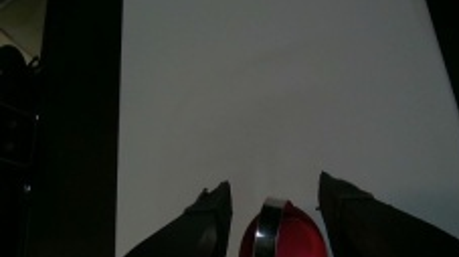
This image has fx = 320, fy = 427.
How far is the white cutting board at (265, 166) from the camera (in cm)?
22.7
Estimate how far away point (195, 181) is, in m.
0.238
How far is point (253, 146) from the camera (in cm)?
23.1
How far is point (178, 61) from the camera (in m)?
0.272
